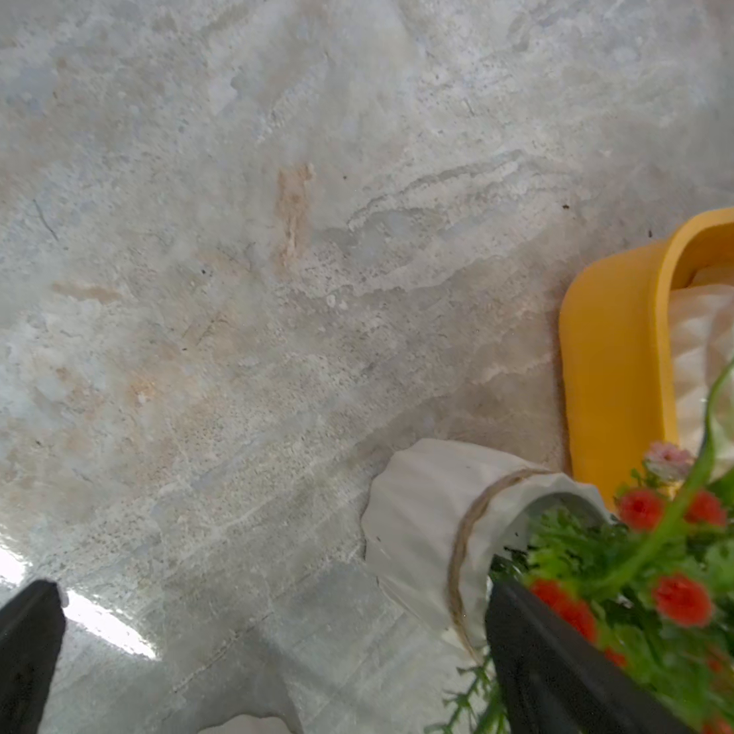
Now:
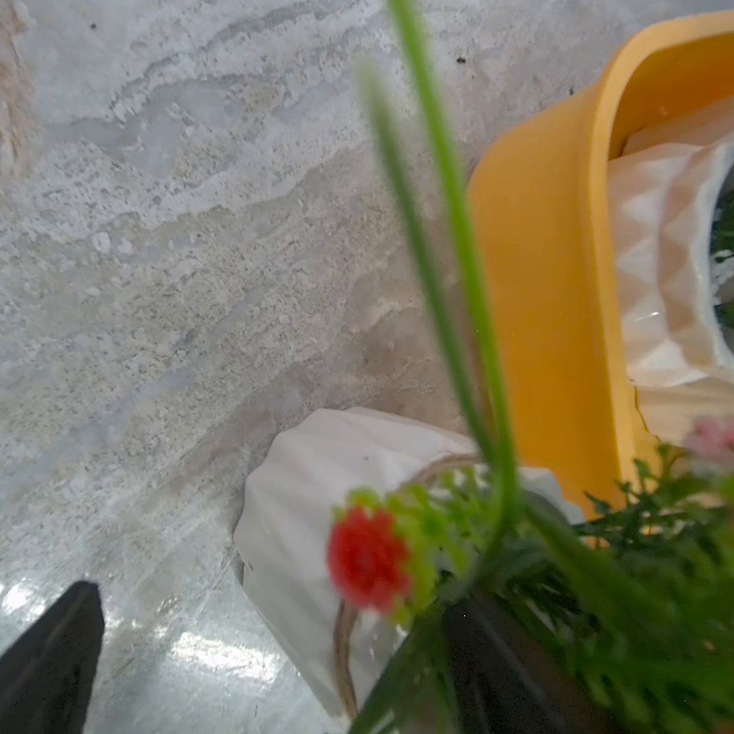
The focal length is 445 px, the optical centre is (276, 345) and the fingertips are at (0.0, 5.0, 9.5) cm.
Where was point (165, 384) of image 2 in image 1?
[352, 394]
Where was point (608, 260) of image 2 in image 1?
[667, 358]
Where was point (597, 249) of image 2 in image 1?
[659, 351]
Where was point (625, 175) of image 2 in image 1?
[686, 302]
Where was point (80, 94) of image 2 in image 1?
[332, 214]
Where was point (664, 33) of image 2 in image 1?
[714, 216]
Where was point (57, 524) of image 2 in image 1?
[281, 470]
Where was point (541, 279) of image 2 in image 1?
[618, 365]
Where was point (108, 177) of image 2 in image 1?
[339, 263]
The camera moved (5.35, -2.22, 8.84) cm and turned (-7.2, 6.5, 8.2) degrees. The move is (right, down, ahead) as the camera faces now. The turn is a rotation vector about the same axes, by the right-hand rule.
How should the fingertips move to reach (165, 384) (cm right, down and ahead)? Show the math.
Same point in image 1: (352, 394)
Lens distortion: small
With the camera's turn undone = (352, 394) rotated by (7.2, -6.5, -8.2) degrees = (303, 330)
Shift in x = 303 - 165 = 138 px
Pixels from centre = 303 - 276 = 27 px
Depth = (focal length * move right - pixels from centre * move ahead) / shift = (445 * 5.35 - 27 * 8.84) / 138 = (2380.75 - 238.68) / 138 = 2142.07 / 138 = 15.5 cm
Right of the camera = (x - centre x) * depth / focal length = (165 - 276) * 15.5 / 445 = -3.9 cm
Down from the camera = (y - centre y) * depth / focal length = (384 - 345) * 15.5 / 445 = 1.4 cm
From the fingertips = (right, down, depth) - fingertips = (-3.9, 1.4, 15.5) - (0.0, 5.0, 9.5) = (-3.9, -3.6, 6.0) cm
If I closed now, would that point be between the fingertips? no
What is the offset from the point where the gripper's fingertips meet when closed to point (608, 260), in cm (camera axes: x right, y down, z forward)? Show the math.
Same point in image 1: (667, 358)
Lens distortion: small
With the camera's turn undone = (667, 358) rotated by (7.2, -6.5, -8.2) degrees = (583, 255)
Shift in x = 583 - 608 = -25 px
Pixels from centre = 583 - 276 = 307 px
Depth = (focal length * move right - pixels from centre * move ahead) / shift = (445 * 5.35 - 307 * 8.84) / (-25) = (2380.75 - 2713.88) / (-25) = -333.13 / (-25) = 13.3 cm
Right of the camera = (x - centre x) * depth / focal length = (608 - 276) * 13.3 / 445 = 9.9 cm
Down from the camera = (y - centre y) * depth / focal length = (260 - 345) * 13.3 / 445 = -2.5 cm
From the fingertips = (right, down, depth) - fingertips = (9.9, -2.5, 13.3) - (0.0, 5.0, 9.5) = (9.9, -7.5, 3.8) cm
If I closed now, would that point be between the fingertips? no
